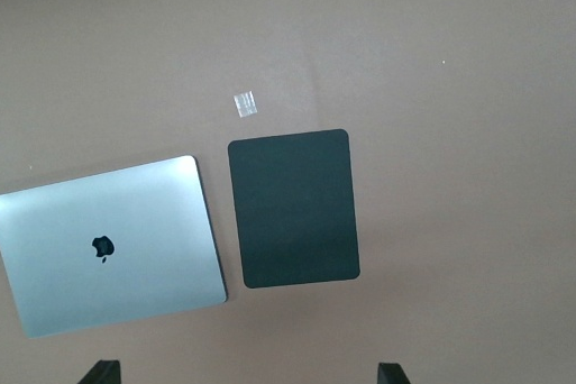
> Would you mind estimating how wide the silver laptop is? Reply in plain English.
21.2 cm or so.
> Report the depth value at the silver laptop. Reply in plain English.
I'd estimate 61.0 cm.
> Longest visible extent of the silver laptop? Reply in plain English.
Approximately 30.8 cm.
